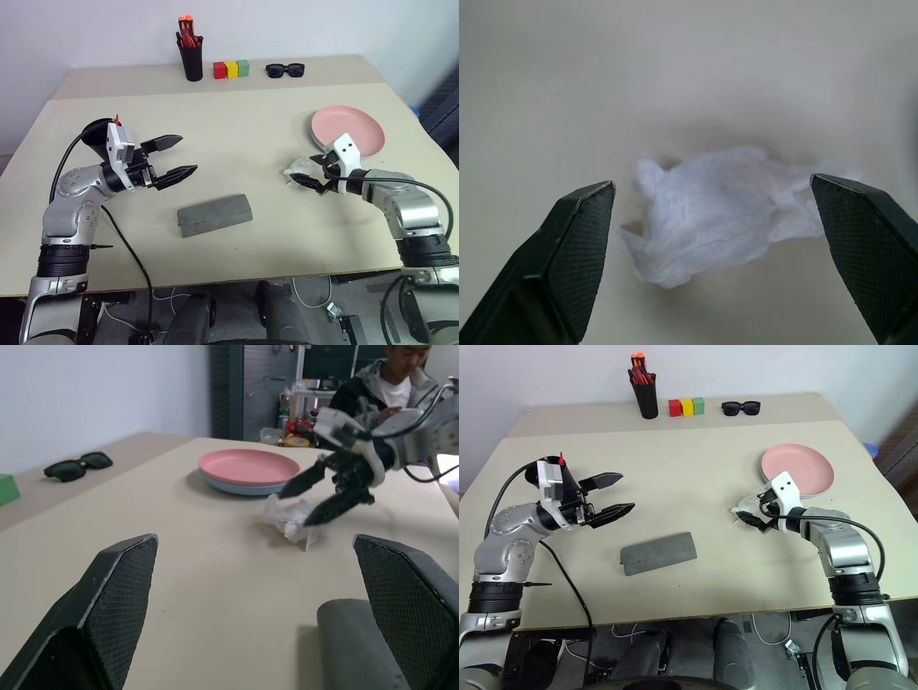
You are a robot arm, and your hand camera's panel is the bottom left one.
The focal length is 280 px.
the spot at (441,507) to the seated person at (387,377) dist: 79.1 centimetres
range to the seated person at (387,377): 101.0 centimetres
the spot at (85,590) depth from viewpoint: 6.3 centimetres
the spot at (313,664) range from camera: 20.9 centimetres
